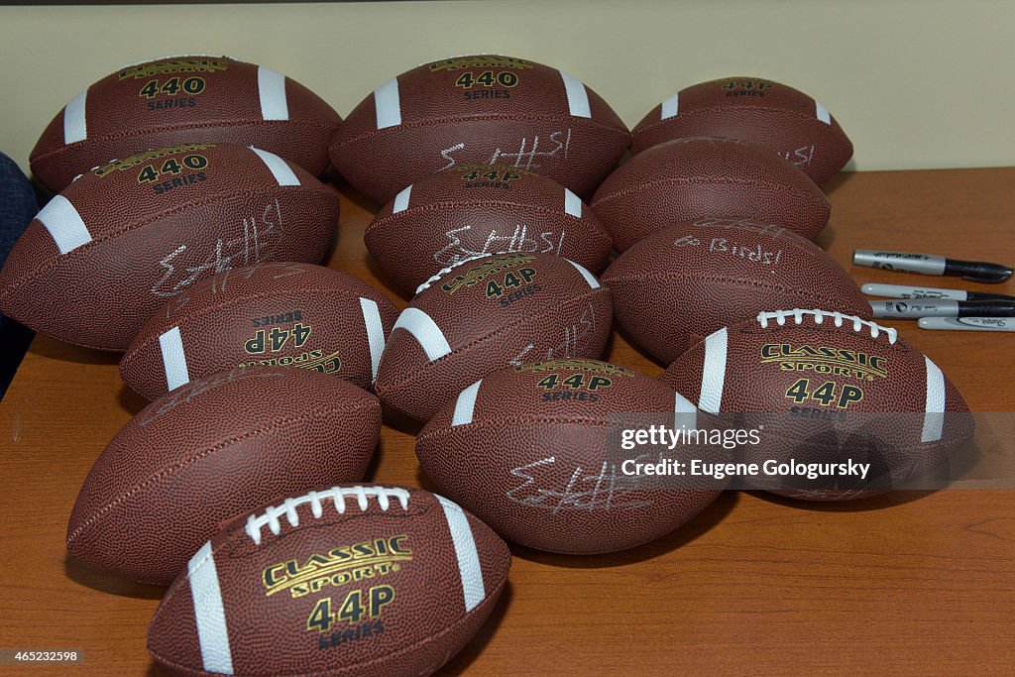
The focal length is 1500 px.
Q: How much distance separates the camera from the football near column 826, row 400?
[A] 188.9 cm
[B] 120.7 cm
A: B
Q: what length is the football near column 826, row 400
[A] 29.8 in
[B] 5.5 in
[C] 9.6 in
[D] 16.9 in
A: C
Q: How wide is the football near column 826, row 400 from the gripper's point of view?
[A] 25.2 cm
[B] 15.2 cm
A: B
